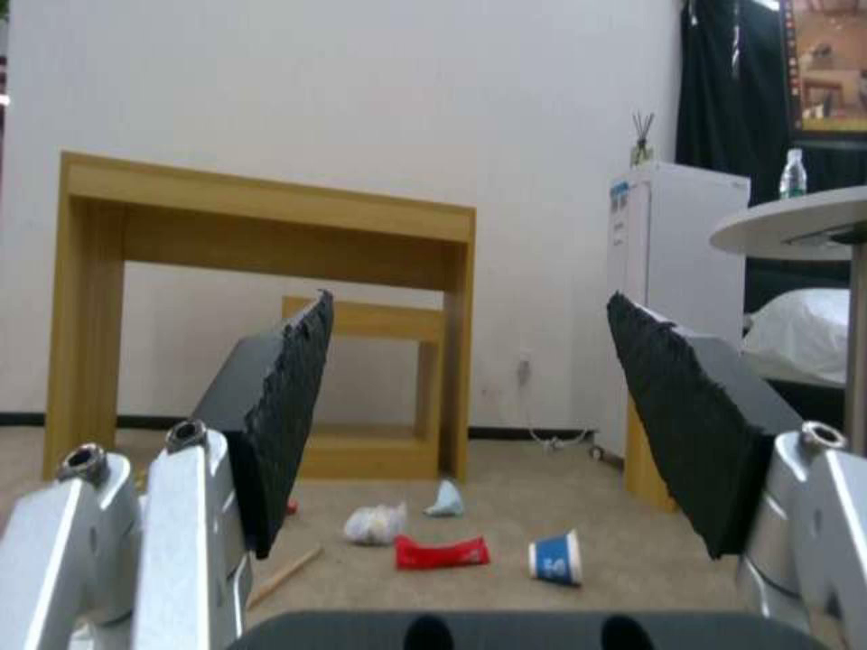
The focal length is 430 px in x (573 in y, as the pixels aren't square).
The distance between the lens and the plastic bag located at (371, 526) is 1.082 meters.
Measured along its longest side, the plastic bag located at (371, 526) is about 0.152 meters.
